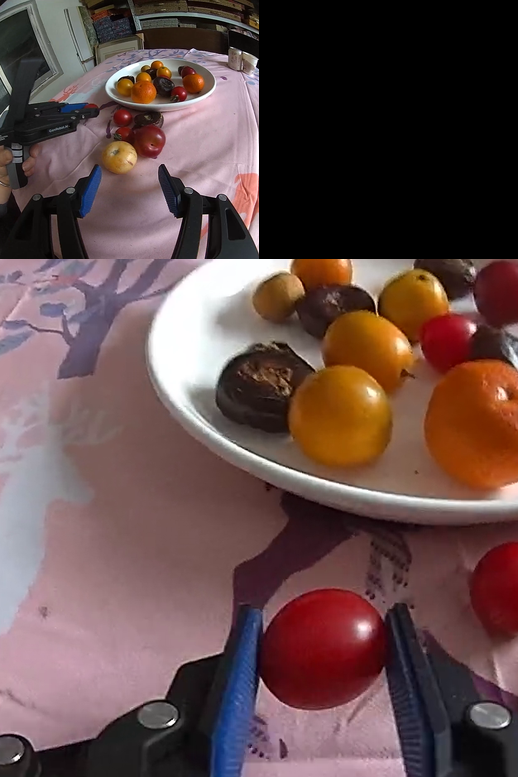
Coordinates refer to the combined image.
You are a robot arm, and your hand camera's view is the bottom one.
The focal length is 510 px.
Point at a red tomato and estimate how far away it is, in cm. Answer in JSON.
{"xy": [323, 648], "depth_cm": 11.3}
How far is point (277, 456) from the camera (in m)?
0.197
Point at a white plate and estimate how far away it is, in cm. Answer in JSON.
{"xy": [196, 338], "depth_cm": 24.1}
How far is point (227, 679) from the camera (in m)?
0.093
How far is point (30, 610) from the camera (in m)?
0.158
